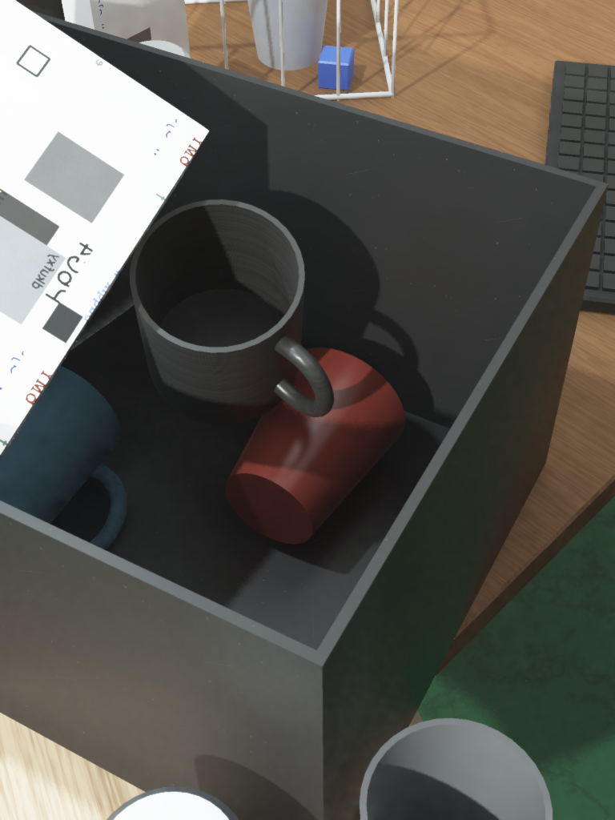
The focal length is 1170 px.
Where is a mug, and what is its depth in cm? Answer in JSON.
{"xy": [224, 301], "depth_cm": 70.0}
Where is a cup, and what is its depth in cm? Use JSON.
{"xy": [315, 451], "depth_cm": 65.6}
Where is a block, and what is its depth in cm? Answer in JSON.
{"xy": [330, 67], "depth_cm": 100.2}
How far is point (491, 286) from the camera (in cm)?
65.3
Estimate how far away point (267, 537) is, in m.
0.702
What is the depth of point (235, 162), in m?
0.686
